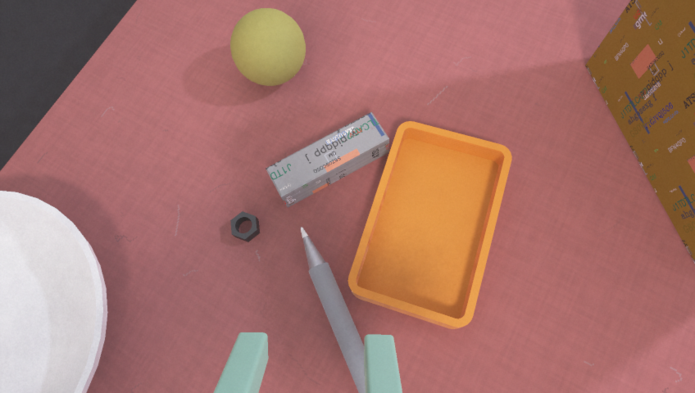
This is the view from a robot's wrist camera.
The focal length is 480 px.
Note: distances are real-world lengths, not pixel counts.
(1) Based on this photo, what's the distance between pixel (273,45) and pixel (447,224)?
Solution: around 124 mm
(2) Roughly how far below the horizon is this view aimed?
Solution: around 71 deg
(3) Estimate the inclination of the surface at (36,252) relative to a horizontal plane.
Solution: around 26 deg
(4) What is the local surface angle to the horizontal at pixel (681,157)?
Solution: around 90 deg
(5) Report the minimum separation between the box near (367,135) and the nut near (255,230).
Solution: around 16 mm
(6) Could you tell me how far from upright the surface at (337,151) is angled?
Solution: around 90 deg
